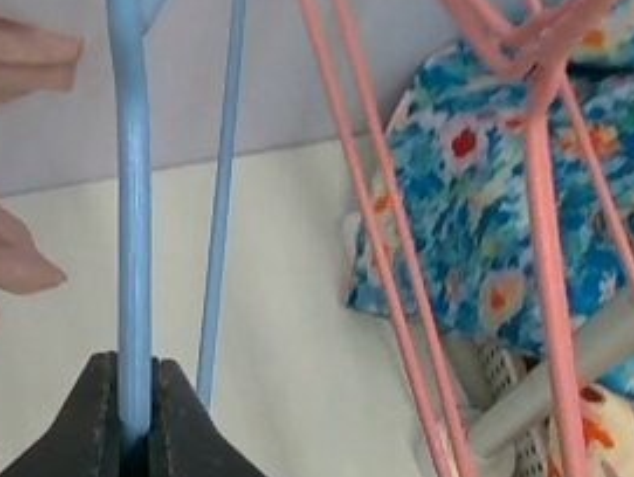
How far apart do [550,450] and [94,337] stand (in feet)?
0.972

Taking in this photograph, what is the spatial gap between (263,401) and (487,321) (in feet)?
0.524

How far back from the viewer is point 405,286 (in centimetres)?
64.3

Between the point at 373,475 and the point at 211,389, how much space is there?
120mm

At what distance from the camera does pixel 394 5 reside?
2.060ft

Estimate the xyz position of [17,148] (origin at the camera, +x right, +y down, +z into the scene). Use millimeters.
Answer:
(-207, -63, 610)

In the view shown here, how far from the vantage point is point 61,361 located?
60.0cm

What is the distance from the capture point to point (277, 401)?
2.044 feet

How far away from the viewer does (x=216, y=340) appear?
0.633m

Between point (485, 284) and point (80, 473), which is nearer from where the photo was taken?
point (80, 473)

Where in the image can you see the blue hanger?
(132,139)

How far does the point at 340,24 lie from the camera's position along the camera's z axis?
59.3cm

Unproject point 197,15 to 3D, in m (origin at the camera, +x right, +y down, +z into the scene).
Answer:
(-0.075, -0.138, 0.564)

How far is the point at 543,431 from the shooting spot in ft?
1.814

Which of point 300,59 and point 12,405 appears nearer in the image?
point 12,405

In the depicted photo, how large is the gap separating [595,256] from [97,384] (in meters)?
0.449

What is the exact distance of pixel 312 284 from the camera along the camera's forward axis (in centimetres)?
67.6

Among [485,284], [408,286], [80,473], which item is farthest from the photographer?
[408,286]
